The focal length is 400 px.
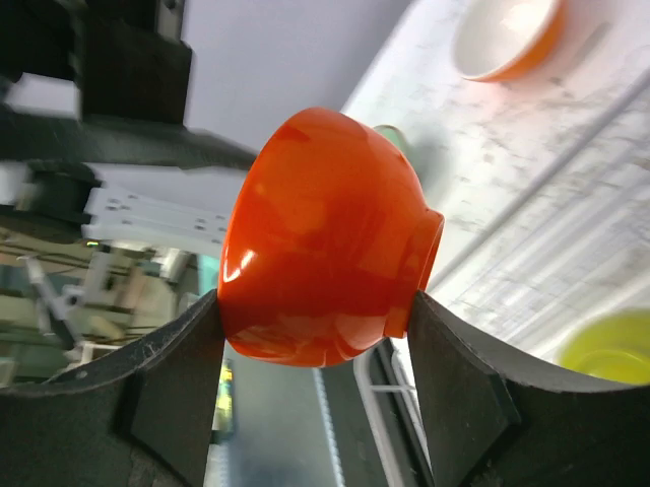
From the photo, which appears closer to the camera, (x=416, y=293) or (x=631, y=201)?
(x=416, y=293)

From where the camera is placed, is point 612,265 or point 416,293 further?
point 612,265

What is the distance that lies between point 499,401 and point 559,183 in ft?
1.12

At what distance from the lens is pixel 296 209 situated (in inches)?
4.81

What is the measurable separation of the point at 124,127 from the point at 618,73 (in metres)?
0.38

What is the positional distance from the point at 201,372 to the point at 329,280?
0.150 feet

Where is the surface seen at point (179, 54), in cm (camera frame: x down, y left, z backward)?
(-9.0, 6.8, -18.6)

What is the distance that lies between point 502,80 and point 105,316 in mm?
5675

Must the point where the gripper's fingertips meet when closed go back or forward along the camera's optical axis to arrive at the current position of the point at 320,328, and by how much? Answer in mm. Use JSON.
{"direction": "back", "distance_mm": 19}

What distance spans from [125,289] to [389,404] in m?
5.68

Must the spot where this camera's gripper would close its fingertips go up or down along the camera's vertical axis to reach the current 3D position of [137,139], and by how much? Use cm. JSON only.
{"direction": "up", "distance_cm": 6.0}

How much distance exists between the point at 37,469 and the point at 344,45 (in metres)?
0.77

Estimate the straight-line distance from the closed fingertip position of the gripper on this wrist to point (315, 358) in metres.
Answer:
0.02

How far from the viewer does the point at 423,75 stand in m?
0.55

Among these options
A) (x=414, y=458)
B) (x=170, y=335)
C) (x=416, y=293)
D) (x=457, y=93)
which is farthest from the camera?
(x=457, y=93)

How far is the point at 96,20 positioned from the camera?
0.525ft

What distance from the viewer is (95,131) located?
0.15 m

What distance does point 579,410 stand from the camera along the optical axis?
48 mm

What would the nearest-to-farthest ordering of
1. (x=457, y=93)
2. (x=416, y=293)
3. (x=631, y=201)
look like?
(x=416, y=293) → (x=631, y=201) → (x=457, y=93)

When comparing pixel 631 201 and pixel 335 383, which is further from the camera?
pixel 335 383

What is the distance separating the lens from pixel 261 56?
0.70m

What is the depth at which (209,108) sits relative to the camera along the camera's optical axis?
0.74 metres

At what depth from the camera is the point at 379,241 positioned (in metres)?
0.13

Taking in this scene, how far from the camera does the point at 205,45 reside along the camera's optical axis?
0.66 metres

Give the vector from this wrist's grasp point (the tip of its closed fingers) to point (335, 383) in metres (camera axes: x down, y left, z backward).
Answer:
(0.169, -0.019, -0.394)

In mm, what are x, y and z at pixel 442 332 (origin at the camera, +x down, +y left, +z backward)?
(23, -31, -103)

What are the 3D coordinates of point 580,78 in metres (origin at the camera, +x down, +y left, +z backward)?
(-0.151, -0.233, -0.356)
